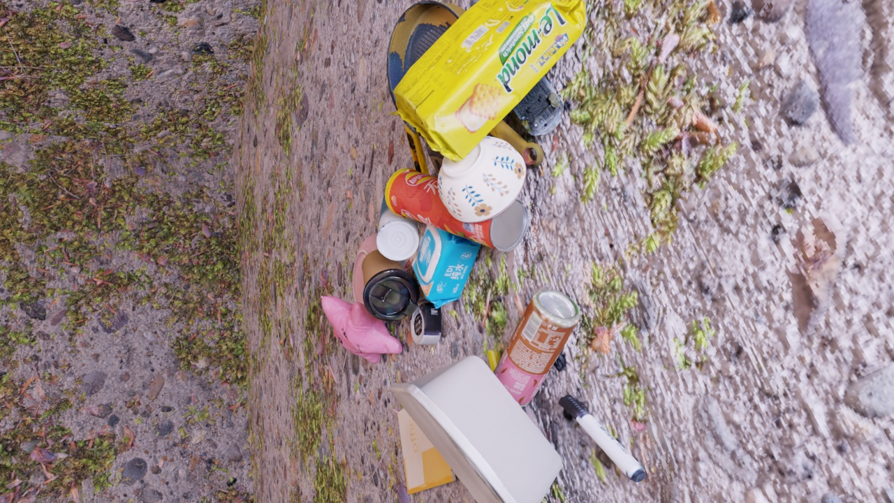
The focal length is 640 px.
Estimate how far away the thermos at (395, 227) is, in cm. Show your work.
Edges: (385, 202), (385, 257)
True size across the view: about 9.1 cm
Apparent size = 257 - 202 = 55 px
Depth = focal length * true size / apparent size = 640 * 9.1 / 55 = 105.9 cm
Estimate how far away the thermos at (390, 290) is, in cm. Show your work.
Edges: (375, 250), (375, 317)
True size across the view: about 11.3 cm
Apparent size = 317 - 250 = 67 px
Depth = focal length * true size / apparent size = 640 * 11.3 / 67 = 107.9 cm
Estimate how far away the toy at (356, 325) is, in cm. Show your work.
Edges: (322, 296), (393, 354)
True size across the view: about 17.6 cm
Apparent size = sqrt((393 - 322)^2 + (354 - 296)^2) = 92 px
Depth = focal length * true size / apparent size = 640 * 17.6 / 92 = 122.4 cm
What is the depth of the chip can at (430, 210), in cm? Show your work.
Edges: (384, 188), (526, 230)
True size across the view: about 19.9 cm
Apparent size = sqrt((526 - 384)^2 + (230 - 188)^2) = 148 px
Depth = focal length * true size / apparent size = 640 * 19.9 / 148 = 86.1 cm
